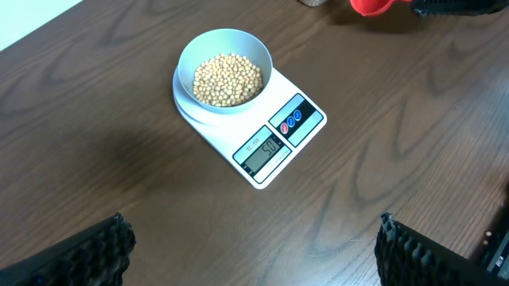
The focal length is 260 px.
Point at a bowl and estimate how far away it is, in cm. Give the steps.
Location: (223, 40)
Edges: (198, 103), (251, 35)
Size in the image = sqrt((251 - 198)^2 + (103 - 35)^2) = 86 px
Physical size: about 11.6 cm
Distance = focal length * physical size / size in the image = 260 * 11.6 / 86 = 35.1 cm
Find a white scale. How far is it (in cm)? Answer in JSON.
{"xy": [258, 137], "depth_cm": 36.5}
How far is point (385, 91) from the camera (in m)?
0.422
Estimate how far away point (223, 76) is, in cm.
36.0
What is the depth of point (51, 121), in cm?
38.1
